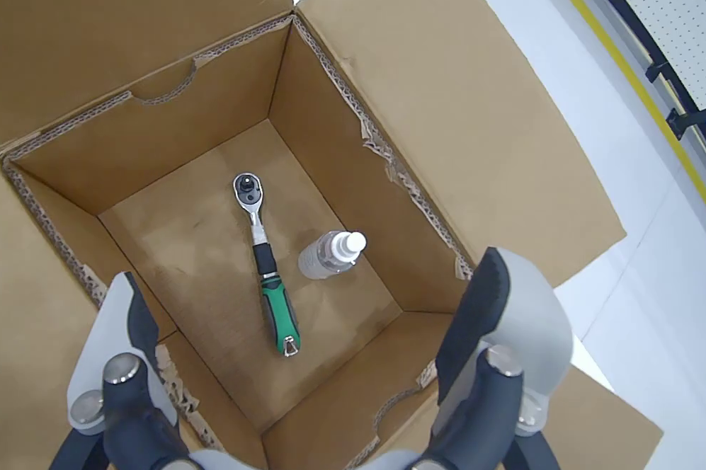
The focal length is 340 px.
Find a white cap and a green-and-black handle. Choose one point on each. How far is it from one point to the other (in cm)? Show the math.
White cap: pixel (353, 243), depth ≈ 27.6 cm
Green-and-black handle: pixel (266, 274), depth ≈ 36.6 cm
Gap in the image plane ≈ 9.1 cm
Depth gap = 36.6 − 27.6 = 9.0 cm
Total distance = √(gap in the image plane² + depth gap²) = √(9.1² + 9.0²) = 12.8 cm
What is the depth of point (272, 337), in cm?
37.4
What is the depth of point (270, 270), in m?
0.37
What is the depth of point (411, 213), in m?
0.29
